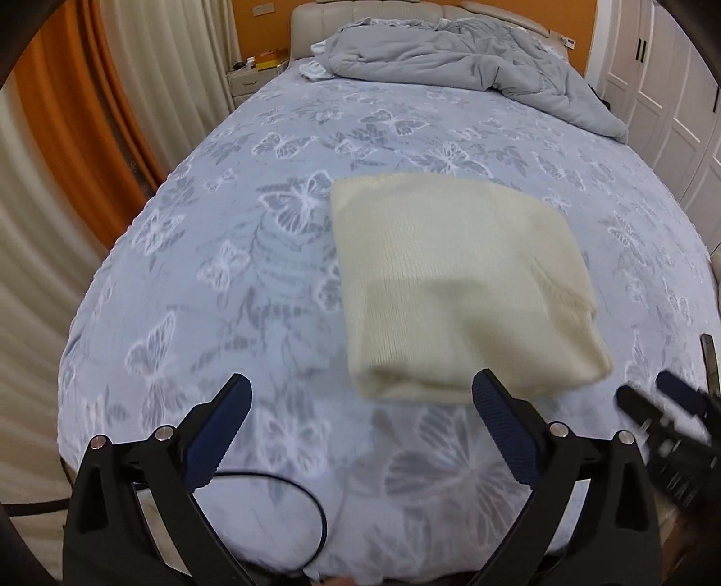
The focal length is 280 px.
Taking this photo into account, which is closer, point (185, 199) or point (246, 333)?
point (246, 333)

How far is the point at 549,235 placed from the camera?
25.1 centimetres

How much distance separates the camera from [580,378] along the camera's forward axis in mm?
167

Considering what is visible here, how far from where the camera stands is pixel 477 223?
0.787ft

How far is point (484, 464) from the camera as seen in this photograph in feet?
0.625

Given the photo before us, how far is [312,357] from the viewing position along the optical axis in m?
0.252

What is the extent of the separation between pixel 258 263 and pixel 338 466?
0.236m

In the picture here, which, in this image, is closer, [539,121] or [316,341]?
[316,341]

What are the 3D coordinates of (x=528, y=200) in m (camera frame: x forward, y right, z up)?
(0.290, 0.213, 0.118)

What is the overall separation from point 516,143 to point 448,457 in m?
0.652

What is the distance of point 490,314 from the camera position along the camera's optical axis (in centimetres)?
18.9

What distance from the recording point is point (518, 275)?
211 mm

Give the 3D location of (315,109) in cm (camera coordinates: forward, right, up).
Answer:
(59.8, -11.4, 47.6)

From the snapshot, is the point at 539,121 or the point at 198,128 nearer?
the point at 539,121

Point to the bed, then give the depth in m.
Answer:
[225,253], 0.324 m

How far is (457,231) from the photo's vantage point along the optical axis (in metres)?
0.226

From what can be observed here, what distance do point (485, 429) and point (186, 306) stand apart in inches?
13.43

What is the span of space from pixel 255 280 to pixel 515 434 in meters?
0.290
